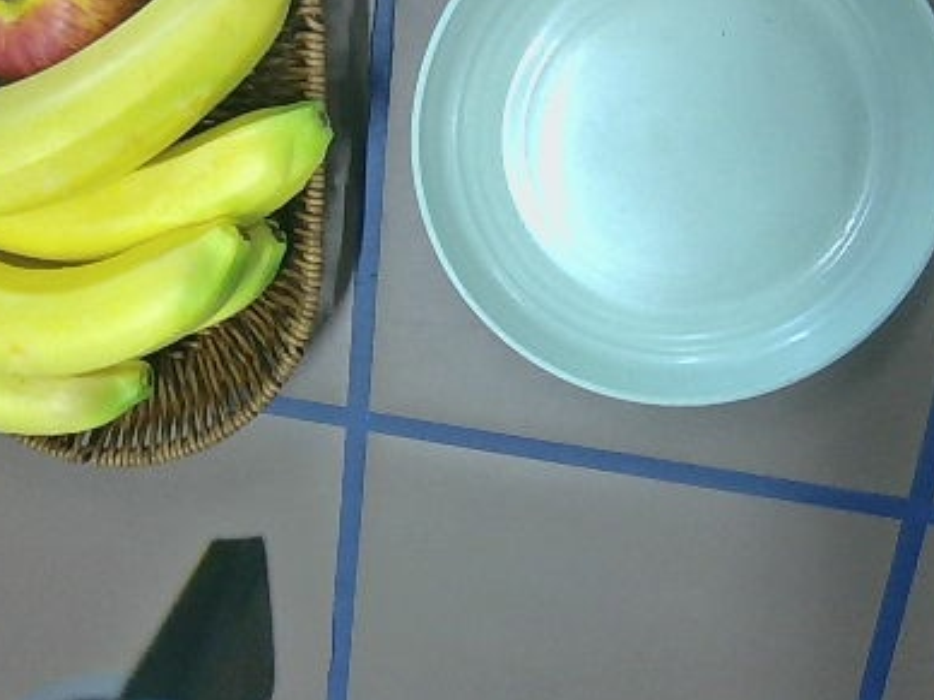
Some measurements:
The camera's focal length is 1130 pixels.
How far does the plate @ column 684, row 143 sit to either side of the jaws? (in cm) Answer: right 4.2 centimeters
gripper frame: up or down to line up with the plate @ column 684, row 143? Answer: up
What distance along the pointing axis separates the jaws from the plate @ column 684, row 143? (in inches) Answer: 10.9 inches
